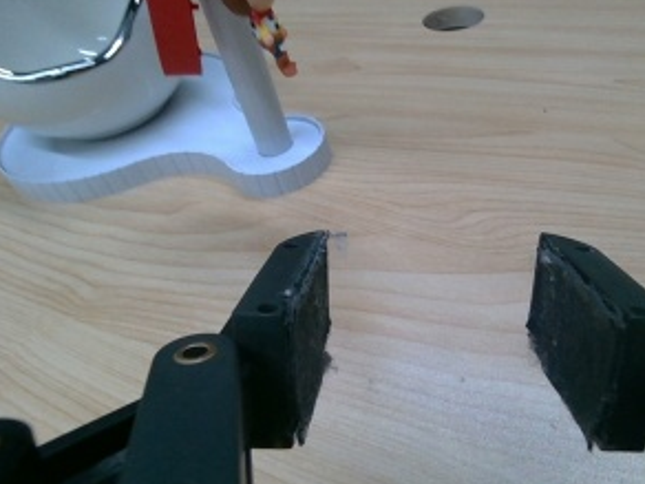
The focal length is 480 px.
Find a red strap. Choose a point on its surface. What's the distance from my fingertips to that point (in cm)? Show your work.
Where the fingertips would meet: at (430, 281), depth ≈ 11.2 cm
Red strap: at (186, 58), depth ≈ 21.3 cm
Forward = object depth - fingertip depth = 21.3 - 11.2 = 10.1 cm
Right of the fingertips ≈ -10.1 cm
Down from the fingertips ≈ -9.4 cm
Straight-line distance = √(forward² + right² + down²) = √(10.1² + (-10.1)² + (-9.4)²) = 17.1 cm
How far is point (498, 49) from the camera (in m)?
0.339
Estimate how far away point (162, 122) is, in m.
0.311
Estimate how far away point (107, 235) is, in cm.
25.8
